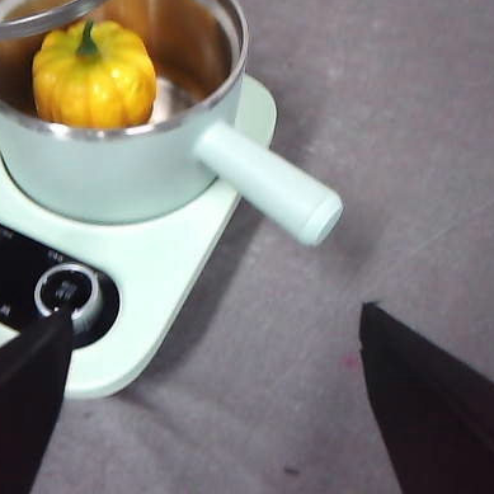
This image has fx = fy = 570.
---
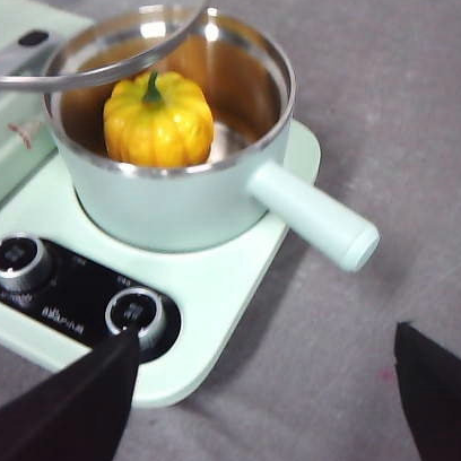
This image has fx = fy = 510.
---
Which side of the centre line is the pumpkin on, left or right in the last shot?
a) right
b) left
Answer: b
